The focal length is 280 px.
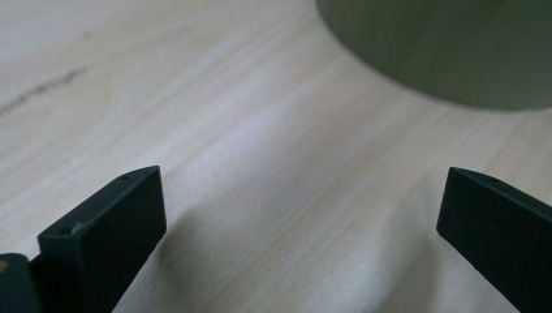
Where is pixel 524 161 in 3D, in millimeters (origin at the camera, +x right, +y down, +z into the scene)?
(106, 2, 120)

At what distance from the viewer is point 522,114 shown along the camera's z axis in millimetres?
132

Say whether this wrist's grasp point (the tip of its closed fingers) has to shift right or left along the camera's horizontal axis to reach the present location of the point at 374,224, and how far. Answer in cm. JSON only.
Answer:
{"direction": "right", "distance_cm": 2.7}

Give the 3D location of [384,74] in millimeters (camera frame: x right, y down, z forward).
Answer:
(54, -41, 140)

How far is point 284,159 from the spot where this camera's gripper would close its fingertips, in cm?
0.8

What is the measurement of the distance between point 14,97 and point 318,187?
0.463 ft

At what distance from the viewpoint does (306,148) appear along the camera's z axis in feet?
0.393

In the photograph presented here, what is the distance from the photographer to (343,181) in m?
0.113

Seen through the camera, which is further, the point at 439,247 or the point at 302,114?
the point at 302,114

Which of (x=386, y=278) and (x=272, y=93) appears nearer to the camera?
(x=386, y=278)

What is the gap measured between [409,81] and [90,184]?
0.145m

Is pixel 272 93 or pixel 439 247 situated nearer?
pixel 439 247

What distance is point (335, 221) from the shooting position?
4.17 inches

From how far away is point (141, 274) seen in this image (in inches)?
3.74

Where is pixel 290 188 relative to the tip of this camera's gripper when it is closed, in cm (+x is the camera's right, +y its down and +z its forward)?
(-0.4, 1.1, 0.0)

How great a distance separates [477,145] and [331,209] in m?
0.073

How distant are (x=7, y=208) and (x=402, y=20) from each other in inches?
6.60

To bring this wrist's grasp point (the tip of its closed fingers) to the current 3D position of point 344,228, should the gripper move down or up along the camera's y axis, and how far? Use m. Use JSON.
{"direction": "down", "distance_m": 0.025}

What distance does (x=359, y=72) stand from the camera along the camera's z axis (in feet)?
0.462

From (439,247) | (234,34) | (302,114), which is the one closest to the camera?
(439,247)

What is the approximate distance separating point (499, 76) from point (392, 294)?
0.095m

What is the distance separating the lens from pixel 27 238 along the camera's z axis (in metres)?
0.099

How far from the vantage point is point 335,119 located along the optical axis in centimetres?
12.7

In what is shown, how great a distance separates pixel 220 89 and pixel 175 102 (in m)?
0.022

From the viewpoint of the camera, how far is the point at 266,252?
0.328ft

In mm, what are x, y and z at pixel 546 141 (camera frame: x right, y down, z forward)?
(120, -7, 125)

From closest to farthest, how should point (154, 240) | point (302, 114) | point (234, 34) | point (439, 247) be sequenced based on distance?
point (154, 240), point (439, 247), point (302, 114), point (234, 34)
